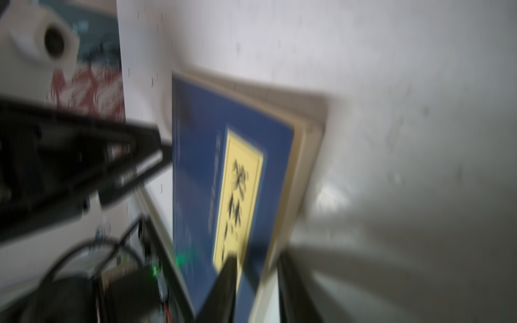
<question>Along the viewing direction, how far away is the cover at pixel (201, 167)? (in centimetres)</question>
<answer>12.4</answer>
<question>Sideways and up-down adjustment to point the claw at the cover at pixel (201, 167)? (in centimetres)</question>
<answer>left 3.7, then up 2.6</answer>
